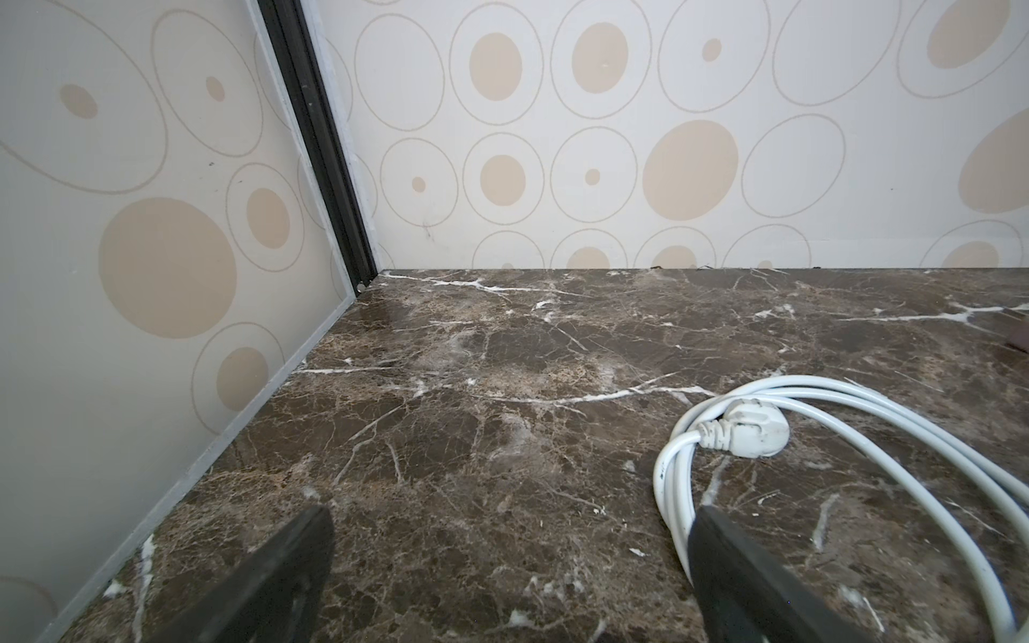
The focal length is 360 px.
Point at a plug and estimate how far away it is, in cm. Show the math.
Location: (752, 430)
Endpoints: (697, 428), (789, 428)
Apparent size = 789 - 697 = 92 px
Physical size: about 5.3 cm
Depth = focal length * physical size / apparent size = 360 * 5.3 / 92 = 20.7 cm
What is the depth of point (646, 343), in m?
0.331
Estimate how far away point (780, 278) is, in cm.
40.2
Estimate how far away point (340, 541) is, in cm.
20.9
